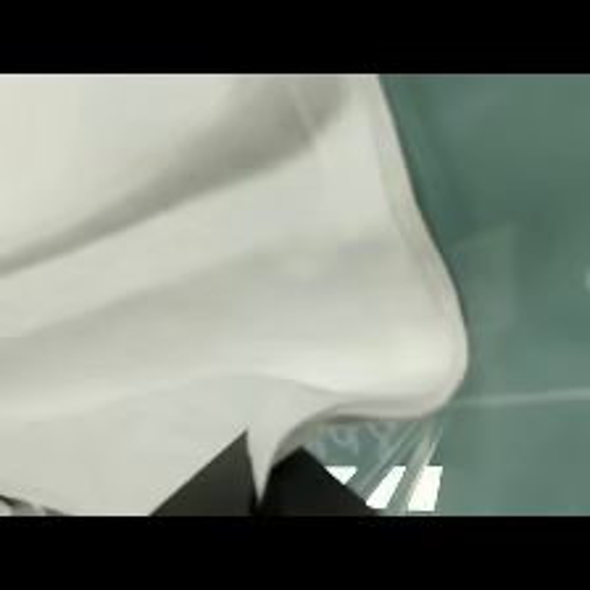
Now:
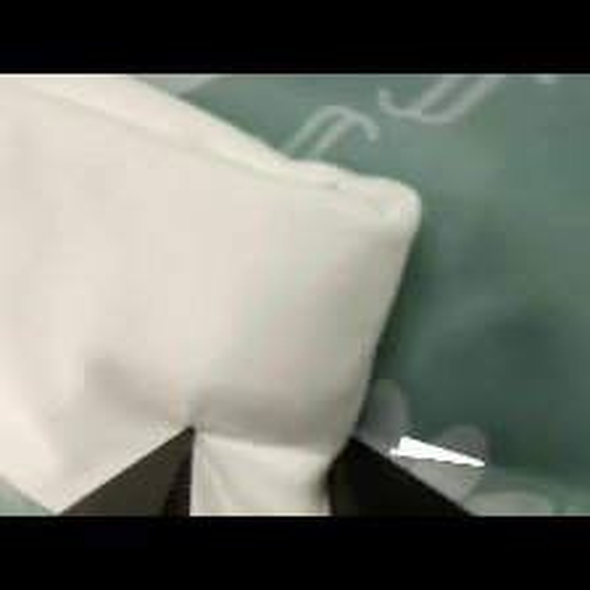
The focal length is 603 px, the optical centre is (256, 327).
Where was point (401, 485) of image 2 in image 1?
on the gripper
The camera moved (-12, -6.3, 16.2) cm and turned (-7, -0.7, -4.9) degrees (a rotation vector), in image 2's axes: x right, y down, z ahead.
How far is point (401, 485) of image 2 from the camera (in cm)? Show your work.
In image 1: it moves with the camera, so can't triangulate
Estimated depth: about 14.6 cm
